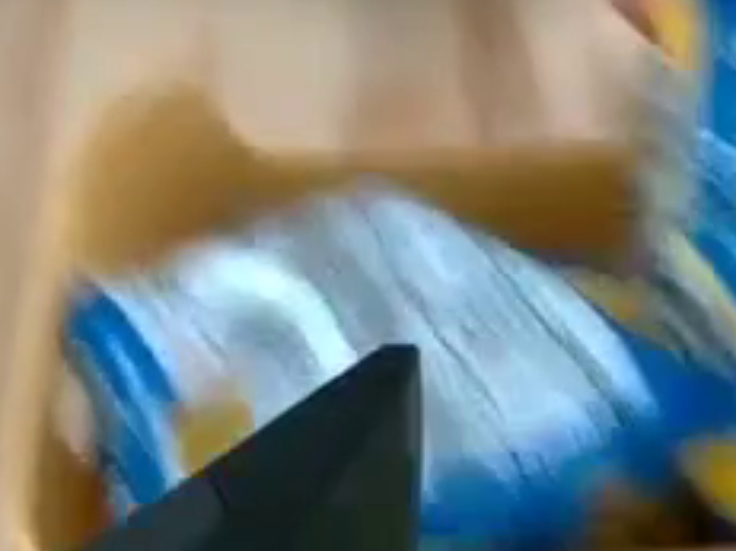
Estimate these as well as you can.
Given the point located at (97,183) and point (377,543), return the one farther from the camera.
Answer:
The point located at (97,183)
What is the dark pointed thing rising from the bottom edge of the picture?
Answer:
A gripper finger
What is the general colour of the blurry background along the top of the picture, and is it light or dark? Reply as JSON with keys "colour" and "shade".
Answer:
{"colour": "beige", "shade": "light"}
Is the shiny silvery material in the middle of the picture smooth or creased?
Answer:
It is creased, with several dark lines running across it.
